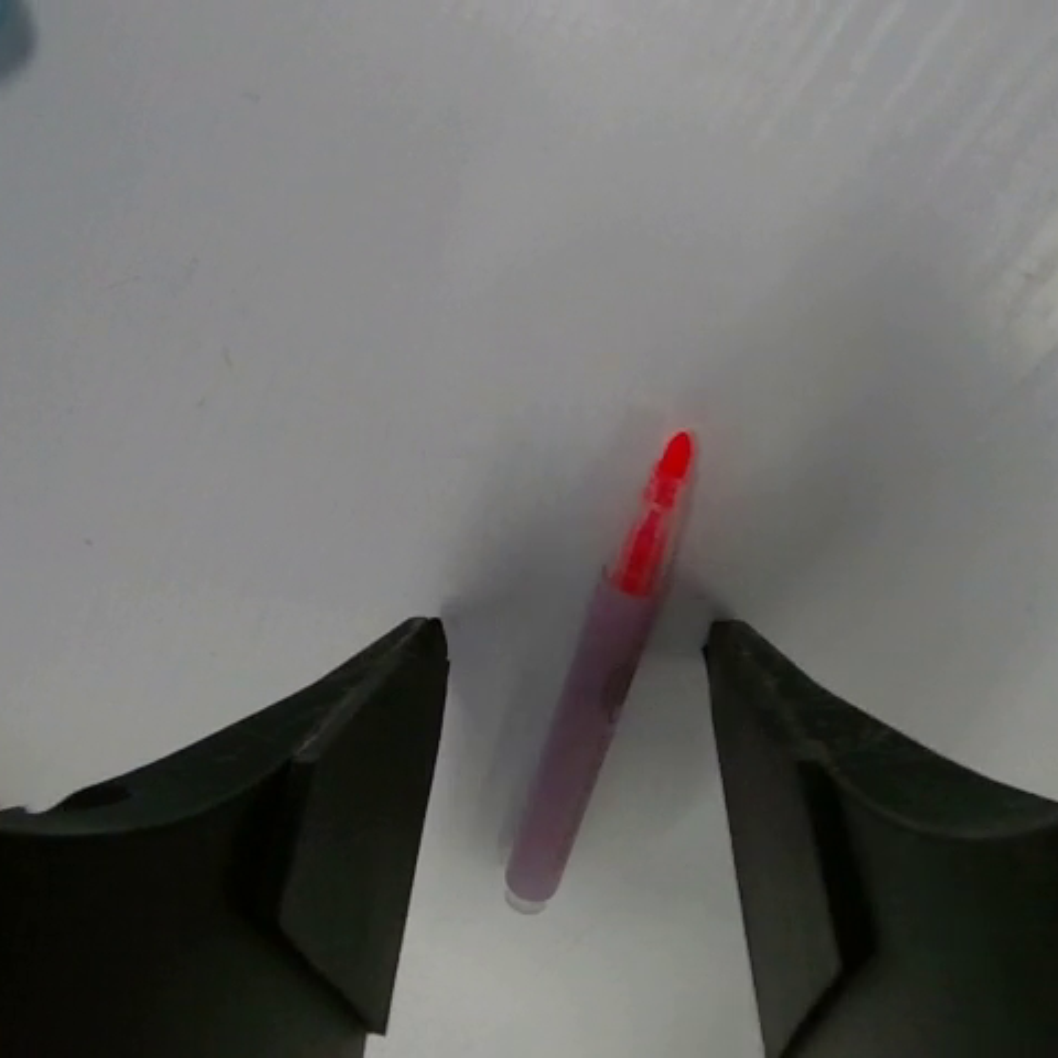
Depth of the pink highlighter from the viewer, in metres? ~0.145 m.
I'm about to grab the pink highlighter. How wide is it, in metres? ~0.011 m.
